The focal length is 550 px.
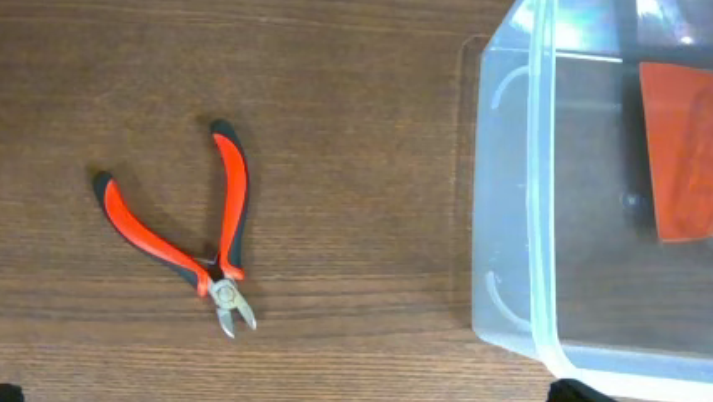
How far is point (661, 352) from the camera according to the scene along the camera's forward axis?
30.0 centimetres

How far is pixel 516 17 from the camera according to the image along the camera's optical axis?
27.4 centimetres

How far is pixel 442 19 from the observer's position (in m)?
0.320

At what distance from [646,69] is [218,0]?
0.799ft

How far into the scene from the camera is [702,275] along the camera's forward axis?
31.0cm

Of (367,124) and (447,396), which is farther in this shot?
(367,124)

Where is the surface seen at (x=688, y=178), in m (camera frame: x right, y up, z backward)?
(0.180, 0.012, -0.319)

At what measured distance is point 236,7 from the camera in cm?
30.5

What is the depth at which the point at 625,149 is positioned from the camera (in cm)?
31.9

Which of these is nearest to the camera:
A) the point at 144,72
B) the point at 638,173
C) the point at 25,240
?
the point at 25,240

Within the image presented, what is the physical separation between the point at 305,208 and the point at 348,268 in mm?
39

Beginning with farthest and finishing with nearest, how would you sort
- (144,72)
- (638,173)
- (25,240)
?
(638,173), (144,72), (25,240)

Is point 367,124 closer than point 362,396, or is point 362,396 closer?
point 362,396

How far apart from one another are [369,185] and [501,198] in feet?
0.221

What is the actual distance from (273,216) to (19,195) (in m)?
0.135

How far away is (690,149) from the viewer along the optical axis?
323mm

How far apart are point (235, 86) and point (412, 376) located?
179 mm

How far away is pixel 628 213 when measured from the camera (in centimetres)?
31.2

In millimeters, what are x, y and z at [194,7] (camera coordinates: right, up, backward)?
(-91, 109, -301)

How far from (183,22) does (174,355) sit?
0.182 m

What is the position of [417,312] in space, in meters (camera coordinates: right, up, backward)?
(0.031, -0.057, -0.284)

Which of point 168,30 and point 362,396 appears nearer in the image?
point 362,396

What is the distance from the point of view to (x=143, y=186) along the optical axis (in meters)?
0.276
